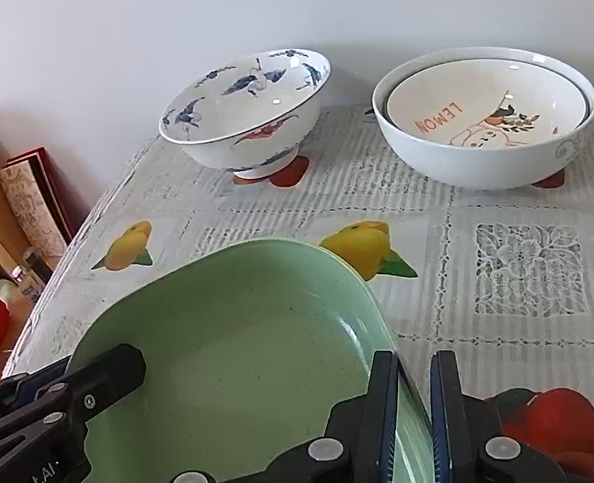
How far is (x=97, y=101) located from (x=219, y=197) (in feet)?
1.154

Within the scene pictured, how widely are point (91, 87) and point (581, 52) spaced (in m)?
0.676

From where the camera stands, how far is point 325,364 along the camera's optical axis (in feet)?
0.587

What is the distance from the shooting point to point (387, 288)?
0.303m

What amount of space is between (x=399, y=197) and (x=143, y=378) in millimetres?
261

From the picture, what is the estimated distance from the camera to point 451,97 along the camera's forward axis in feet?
1.339

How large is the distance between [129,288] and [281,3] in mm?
340

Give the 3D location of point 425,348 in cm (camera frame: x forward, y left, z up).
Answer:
(26.2, -7.9, -6.8)

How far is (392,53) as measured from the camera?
1.481 feet

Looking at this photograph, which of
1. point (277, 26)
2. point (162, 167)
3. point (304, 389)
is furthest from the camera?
point (162, 167)

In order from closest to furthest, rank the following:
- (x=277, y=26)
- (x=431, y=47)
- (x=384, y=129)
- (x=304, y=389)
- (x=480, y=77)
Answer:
(x=304, y=389)
(x=384, y=129)
(x=480, y=77)
(x=431, y=47)
(x=277, y=26)

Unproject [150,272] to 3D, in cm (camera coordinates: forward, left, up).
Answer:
(39.6, 14.0, -2.7)

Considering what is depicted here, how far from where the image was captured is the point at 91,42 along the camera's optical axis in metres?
0.554

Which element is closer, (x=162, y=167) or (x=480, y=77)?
(x=480, y=77)

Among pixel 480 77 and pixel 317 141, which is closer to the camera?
pixel 480 77

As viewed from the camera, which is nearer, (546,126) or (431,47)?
(546,126)

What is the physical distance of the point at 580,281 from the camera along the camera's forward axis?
25.4 cm

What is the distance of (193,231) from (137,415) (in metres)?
0.251

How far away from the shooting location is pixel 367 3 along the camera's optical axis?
421 millimetres

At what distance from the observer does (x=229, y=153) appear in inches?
15.00

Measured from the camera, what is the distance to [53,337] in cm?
38.2

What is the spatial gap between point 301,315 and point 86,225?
412 millimetres

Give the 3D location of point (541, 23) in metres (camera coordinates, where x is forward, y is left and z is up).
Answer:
(0.368, -0.242, 0.238)
